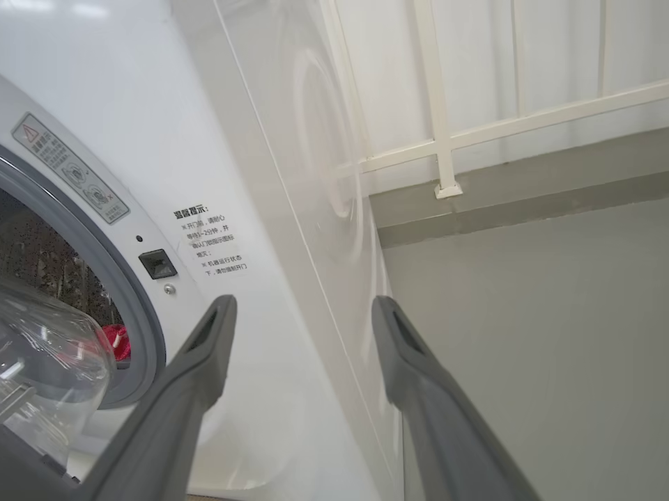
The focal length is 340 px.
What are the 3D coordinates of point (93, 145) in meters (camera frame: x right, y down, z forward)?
(-0.128, -0.056, 0.164)

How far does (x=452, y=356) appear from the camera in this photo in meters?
0.638

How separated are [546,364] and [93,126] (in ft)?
2.209

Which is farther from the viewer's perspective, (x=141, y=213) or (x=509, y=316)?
(x=509, y=316)

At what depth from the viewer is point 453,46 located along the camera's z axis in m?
0.877

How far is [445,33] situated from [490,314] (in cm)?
68.3

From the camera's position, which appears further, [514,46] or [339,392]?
[514,46]

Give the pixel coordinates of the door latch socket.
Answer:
[157,263]

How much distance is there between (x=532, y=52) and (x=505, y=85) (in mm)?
87

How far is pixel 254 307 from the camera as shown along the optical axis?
0.214 m

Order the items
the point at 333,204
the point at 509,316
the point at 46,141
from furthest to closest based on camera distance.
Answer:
1. the point at 509,316
2. the point at 333,204
3. the point at 46,141

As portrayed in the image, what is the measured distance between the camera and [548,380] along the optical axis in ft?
1.831

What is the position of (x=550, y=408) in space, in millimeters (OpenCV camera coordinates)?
(311, 230, 523)

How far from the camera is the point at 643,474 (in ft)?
1.401

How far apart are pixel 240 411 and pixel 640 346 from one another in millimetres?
616

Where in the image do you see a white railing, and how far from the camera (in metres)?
(439, 104), 0.885 metres

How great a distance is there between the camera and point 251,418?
11.34 inches

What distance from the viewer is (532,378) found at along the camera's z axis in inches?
22.38

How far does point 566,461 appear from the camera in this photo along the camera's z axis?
462 mm
